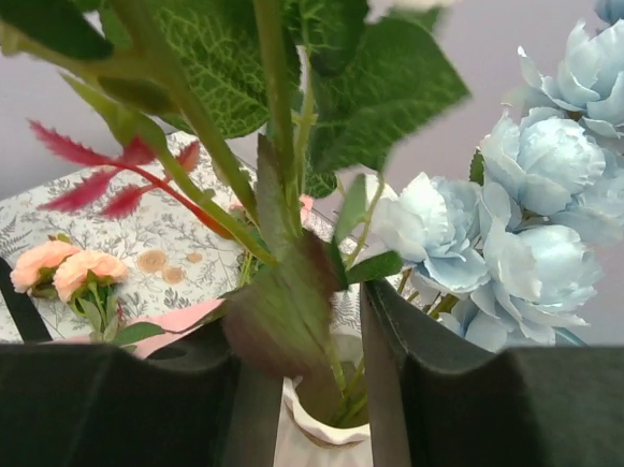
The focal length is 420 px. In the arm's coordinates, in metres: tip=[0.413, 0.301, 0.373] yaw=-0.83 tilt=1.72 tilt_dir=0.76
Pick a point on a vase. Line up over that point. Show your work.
Vase: pixel (310, 446)
Going straight down, the gripper lands at: (298, 417)
Offset right in the image ≈ 0.009 m
Offset up in the image ≈ -0.006 m
Image right, in the arm's axes = (cos(yaw), sin(yaw)) = (cos(-0.83), sin(-0.83)) = (0.675, -0.738)
Image up, in the arm's axes = (-sin(yaw), cos(yaw)) = (0.738, 0.675)
Move = offset right * image right + offset up * image up = 0.009 * (0.675, -0.738) + (-0.006) * (0.738, 0.675) = (0.002, -0.011) m
Target = tip + move = (0.413, 0.301) + (0.002, -0.011) = (0.415, 0.290) m
Length of the move = sqrt(0.002^2 + (-0.011)^2) = 0.011 m
Already lined up (within 0.02 m)? 0.011 < 0.02, so yes
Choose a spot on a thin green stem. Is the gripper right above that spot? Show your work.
Thin green stem: pixel (153, 50)
Going straight down, the gripper lands at: (298, 417)
Offset right in the image ≈ -0.042 m
Offset up in the image ≈ -0.020 m, ignoring height (the point only appears above the landing spot because of the viewpoint)
Image right, in the arm's axes = (cos(yaw), sin(yaw)) = (cos(-0.83), sin(-0.83)) = (0.675, -0.738)
Image up, in the arm's axes = (-sin(yaw), cos(yaw)) = (0.738, 0.675)
Move = offset right * image right + offset up * image up = -0.042 * (0.675, -0.738) + (-0.020) * (0.738, 0.675) = (-0.043, 0.017) m
Target = tip + move = (0.413, 0.301) + (-0.043, 0.017) = (0.370, 0.318) m
Length of the move = sqrt((-0.043)^2 + 0.017^2) = 0.046 m
Lined up (within 0.02 m)? 0.046 >= 0.02, so no
